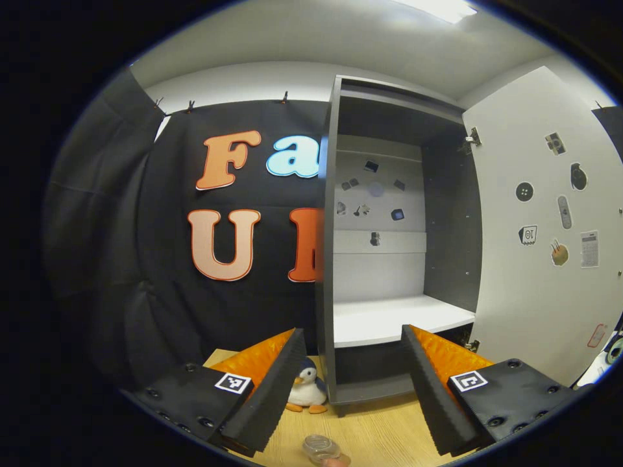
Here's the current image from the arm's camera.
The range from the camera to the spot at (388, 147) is 656 mm.
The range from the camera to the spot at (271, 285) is 757 mm.
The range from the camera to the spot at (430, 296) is 555 mm.
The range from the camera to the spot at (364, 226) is 628 mm.
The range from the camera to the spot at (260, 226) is 773 mm.
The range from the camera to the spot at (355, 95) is 376 mm.
